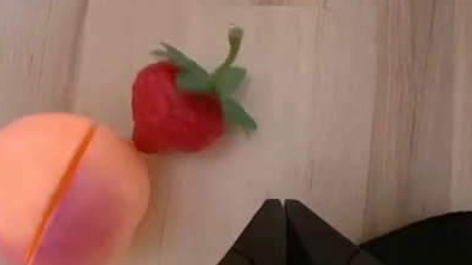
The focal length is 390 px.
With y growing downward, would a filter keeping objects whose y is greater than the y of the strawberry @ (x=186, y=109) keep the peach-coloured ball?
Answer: yes
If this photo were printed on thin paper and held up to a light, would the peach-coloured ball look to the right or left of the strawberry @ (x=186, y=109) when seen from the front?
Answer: left
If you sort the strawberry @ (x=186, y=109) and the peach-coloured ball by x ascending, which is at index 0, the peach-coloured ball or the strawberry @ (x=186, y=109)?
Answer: the peach-coloured ball
